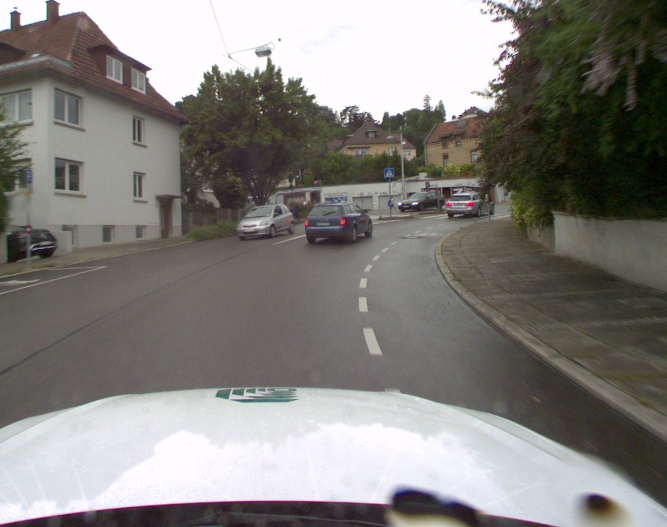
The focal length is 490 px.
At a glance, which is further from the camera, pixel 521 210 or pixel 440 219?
pixel 440 219

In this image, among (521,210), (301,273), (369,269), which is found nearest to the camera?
(301,273)

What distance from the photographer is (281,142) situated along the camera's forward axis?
30659mm

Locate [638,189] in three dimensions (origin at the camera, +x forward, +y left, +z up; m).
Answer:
(8.18, -4.41, 1.15)

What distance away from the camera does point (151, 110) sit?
1010 inches

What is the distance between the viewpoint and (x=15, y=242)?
13.5m

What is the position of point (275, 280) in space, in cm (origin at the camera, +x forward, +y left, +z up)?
(964, 120, -31)

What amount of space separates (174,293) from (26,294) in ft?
11.0

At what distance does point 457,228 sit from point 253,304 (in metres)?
15.6

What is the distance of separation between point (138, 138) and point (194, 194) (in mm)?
11264

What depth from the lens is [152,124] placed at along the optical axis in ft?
84.8

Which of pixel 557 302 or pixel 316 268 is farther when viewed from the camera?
pixel 316 268

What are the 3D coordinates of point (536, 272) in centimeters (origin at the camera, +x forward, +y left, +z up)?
(970, -348, -9)

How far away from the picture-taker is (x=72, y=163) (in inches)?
784

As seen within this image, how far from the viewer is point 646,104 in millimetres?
6423

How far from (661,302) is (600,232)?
8.50 ft

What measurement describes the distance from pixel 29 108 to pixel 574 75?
68.6ft

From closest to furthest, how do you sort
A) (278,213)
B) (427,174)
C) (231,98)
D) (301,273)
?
(301,273) < (278,213) < (231,98) < (427,174)

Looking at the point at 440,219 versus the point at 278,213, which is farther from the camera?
the point at 440,219

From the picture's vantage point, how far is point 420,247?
16121 millimetres

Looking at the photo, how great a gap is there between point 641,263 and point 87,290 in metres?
9.24

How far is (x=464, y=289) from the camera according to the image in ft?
28.0

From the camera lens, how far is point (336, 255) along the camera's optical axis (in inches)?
539
